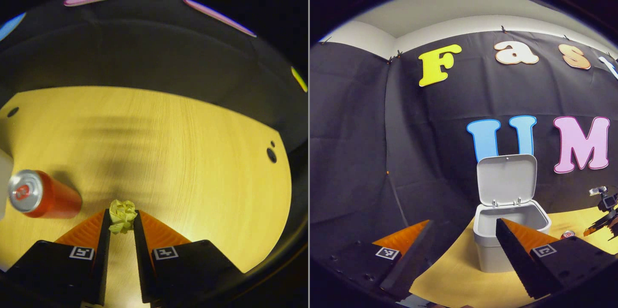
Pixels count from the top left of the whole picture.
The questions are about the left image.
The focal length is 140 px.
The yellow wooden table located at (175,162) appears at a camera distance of 0.245 meters.
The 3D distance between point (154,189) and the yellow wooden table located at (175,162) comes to 0.066 meters.
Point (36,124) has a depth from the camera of 0.238 meters.
